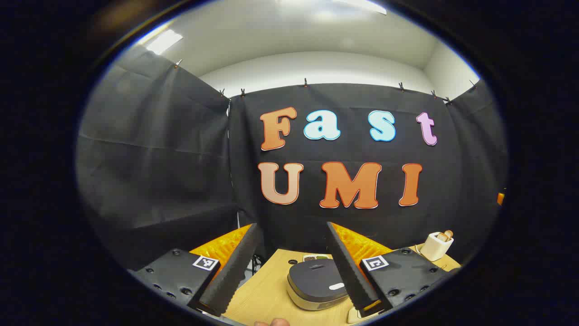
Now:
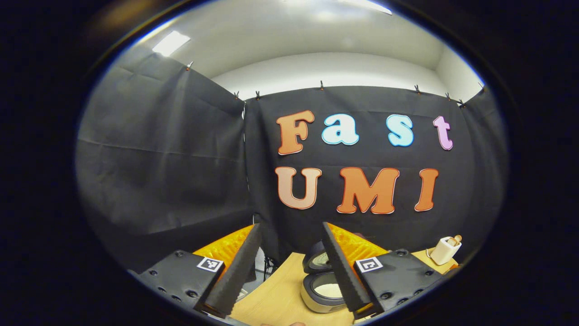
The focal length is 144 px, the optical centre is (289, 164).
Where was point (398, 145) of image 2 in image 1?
[380, 140]
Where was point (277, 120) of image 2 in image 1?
[261, 117]
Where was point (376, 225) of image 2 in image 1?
[360, 220]
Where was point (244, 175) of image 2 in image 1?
[227, 172]
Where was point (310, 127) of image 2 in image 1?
[293, 123]
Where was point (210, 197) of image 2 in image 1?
[193, 192]
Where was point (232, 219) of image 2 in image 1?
[216, 215]
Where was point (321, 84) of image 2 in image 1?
[305, 81]
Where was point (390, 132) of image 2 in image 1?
[371, 127]
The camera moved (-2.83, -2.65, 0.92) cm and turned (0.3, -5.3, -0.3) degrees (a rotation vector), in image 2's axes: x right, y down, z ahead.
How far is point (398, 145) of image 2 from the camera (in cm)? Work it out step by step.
Same point in image 1: (380, 140)
Lens distortion: too large to triangulate
Depth by eye ~ 64.9 cm
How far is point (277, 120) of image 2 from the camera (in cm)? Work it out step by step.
Same point in image 1: (261, 117)
Lens distortion: too large to triangulate
Depth by eye ~ 94.0 cm
